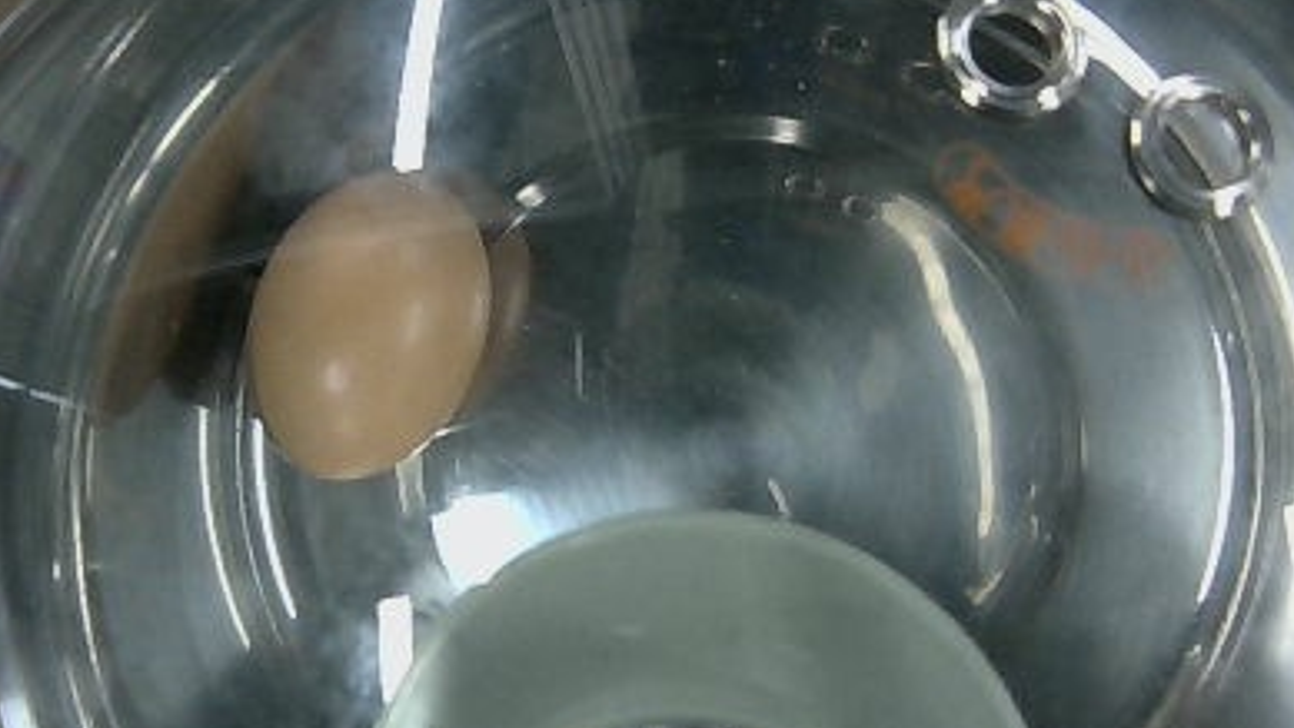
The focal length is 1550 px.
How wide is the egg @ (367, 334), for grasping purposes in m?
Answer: 0.044
